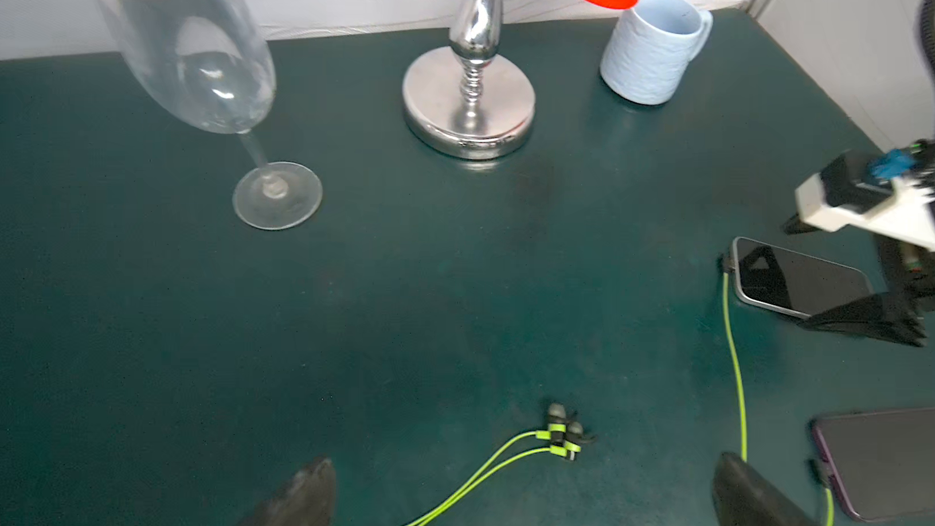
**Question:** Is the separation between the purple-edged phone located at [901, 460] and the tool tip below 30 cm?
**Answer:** no

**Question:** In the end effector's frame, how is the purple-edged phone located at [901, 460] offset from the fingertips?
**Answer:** right by 31.8 cm, down by 19.8 cm and forward by 15.5 cm

